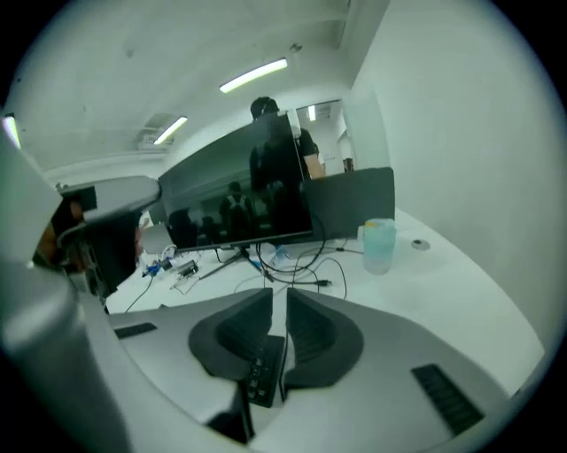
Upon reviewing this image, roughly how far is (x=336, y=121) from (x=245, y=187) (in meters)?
3.147

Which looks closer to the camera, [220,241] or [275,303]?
[275,303]

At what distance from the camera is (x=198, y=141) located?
9.130 ft

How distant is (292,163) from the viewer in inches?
13.45

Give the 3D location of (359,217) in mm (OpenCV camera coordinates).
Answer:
(282, -26, 460)

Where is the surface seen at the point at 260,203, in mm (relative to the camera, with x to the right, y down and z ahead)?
(-71, -63, 392)

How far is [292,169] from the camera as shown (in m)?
0.347

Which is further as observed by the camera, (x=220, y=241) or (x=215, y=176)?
(x=220, y=241)

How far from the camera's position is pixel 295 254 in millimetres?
513

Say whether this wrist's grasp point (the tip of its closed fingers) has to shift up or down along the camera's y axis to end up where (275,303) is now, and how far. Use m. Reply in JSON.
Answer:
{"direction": "down", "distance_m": 0.158}

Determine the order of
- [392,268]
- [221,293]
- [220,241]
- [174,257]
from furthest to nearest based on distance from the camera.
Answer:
[174,257], [220,241], [221,293], [392,268]

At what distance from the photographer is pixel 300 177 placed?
0.348m

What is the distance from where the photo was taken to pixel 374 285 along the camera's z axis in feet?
0.952

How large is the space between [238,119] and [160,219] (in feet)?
9.415

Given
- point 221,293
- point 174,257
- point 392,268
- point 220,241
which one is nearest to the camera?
point 392,268

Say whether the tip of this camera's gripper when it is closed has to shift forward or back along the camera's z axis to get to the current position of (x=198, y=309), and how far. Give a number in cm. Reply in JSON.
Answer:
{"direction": "back", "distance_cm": 4.8}

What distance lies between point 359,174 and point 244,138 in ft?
1.265

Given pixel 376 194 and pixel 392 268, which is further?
pixel 376 194

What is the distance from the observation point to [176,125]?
79.62 inches

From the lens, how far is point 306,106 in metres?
2.182

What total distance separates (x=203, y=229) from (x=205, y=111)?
12.274ft

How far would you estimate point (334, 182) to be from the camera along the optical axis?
43.5 cm

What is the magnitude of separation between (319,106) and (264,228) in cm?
322.9

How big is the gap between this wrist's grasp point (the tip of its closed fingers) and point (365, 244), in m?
0.303

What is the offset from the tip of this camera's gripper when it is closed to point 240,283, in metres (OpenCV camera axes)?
(-0.141, 0.151, 0.316)

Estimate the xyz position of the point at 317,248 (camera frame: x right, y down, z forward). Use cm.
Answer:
(13.3, 9.5, 51.2)

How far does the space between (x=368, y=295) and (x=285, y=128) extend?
0.480 m
